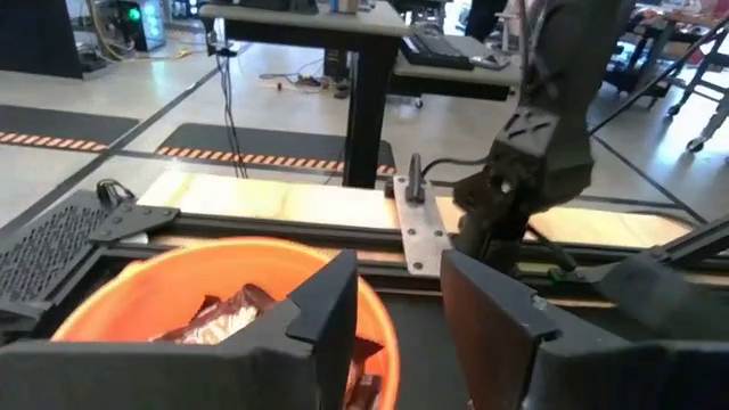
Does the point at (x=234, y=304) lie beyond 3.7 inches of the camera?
yes
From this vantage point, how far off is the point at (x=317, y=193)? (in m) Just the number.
0.470
